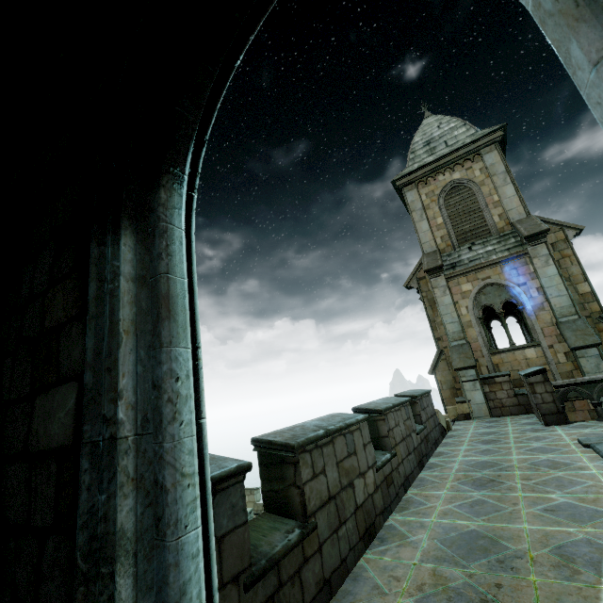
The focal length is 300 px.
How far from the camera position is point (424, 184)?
17.1m

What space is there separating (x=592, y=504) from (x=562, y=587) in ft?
7.13

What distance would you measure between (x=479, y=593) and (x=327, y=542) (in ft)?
5.08

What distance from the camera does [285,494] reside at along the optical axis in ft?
11.5

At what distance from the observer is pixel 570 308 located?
40.0 ft

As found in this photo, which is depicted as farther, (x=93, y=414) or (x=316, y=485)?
(x=316, y=485)

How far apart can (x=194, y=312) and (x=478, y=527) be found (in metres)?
5.06

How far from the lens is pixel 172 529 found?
113 centimetres

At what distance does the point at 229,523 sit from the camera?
2510mm

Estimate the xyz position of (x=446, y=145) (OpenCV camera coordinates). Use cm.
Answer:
(830, -895, 1730)

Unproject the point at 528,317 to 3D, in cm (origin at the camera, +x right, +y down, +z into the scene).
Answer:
(970, 67, 1291)

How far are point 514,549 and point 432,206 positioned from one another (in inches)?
635

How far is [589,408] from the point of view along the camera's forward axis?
11.4 meters

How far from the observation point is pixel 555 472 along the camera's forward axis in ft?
18.6

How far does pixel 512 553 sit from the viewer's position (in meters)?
3.51

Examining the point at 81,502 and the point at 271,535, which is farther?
the point at 271,535

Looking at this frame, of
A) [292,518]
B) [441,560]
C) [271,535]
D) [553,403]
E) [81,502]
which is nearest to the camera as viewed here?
[81,502]

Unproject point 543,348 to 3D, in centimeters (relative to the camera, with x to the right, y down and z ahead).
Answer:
(995, 192, 1241)

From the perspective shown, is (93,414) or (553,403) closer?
(93,414)

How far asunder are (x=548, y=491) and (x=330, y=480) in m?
3.90

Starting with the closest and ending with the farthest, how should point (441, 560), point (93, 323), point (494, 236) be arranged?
1. point (93, 323)
2. point (441, 560)
3. point (494, 236)

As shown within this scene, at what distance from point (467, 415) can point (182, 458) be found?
1474 centimetres

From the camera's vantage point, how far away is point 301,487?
135 inches
